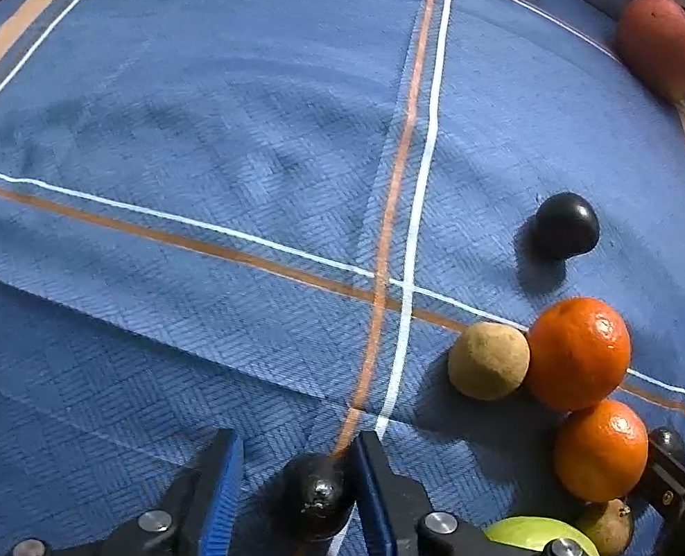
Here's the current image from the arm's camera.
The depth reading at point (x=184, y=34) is 0.160 m.
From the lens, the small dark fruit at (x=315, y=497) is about 0.097 m away.
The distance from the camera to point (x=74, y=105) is 0.140 m.
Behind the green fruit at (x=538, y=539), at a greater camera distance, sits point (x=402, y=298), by 0.042 m.
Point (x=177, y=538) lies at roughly 0.064 m from the camera.
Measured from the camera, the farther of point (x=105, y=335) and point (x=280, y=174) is point (x=280, y=174).
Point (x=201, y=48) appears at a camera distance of 0.158 m.
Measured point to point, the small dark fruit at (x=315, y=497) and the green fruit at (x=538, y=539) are 0.066 m apart.
